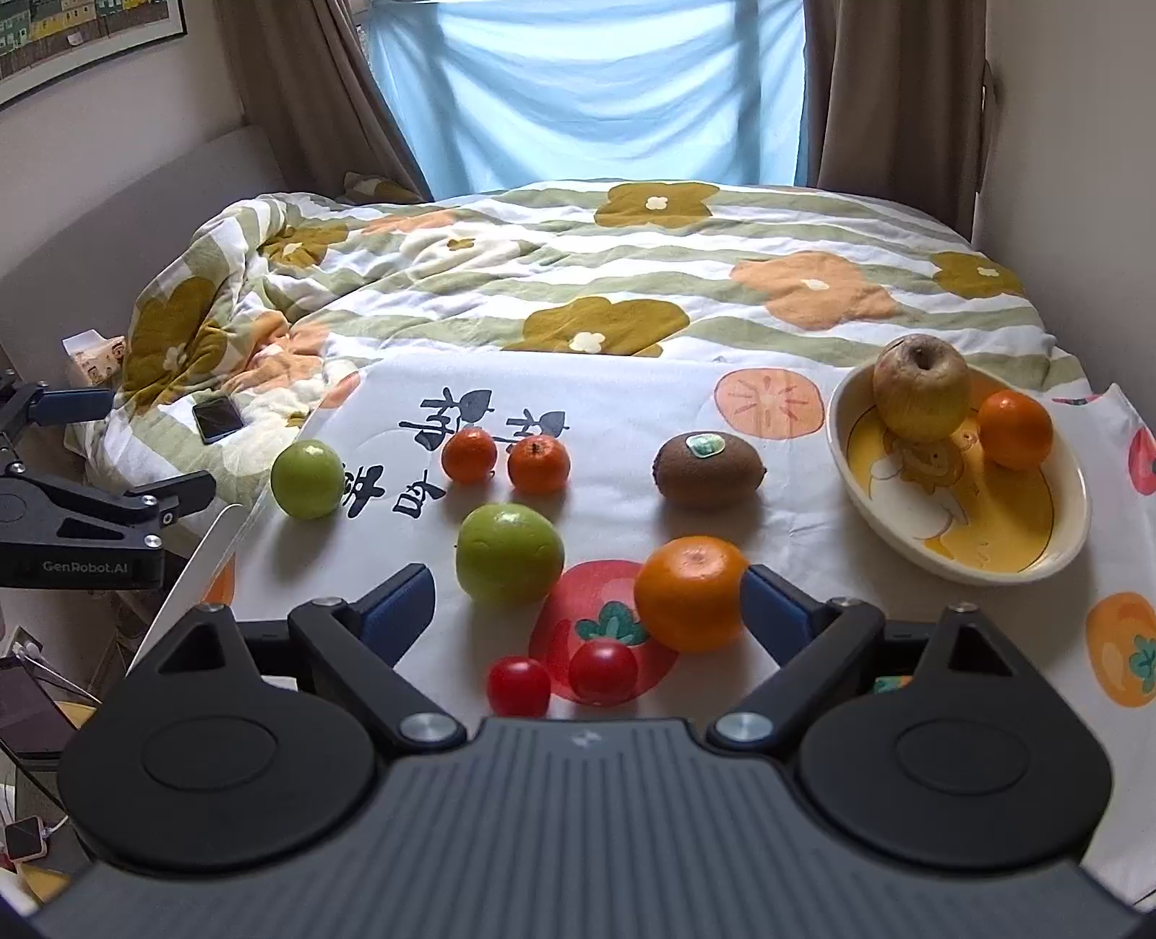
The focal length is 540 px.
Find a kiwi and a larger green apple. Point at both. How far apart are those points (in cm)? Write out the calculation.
Kiwi: pixel (709, 470), depth ~ 29.3 cm
Larger green apple: pixel (510, 553), depth ~ 25.3 cm
Difference in the image plane ~ 11.1 cm
Depth difference = 29.3 - 25.3 = 4.0 cm
Straight-line distance = sqrt(difference in the image plane**2 + depth difference**2) = sqrt(11.1**2 + 4.0**2) = 11.8 cm
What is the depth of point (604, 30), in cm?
120.0
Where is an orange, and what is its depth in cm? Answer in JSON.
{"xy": [1016, 430], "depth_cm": 26.6}
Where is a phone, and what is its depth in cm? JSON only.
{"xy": [217, 417], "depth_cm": 76.7}
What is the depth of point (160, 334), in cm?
79.2
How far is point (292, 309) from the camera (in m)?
0.984
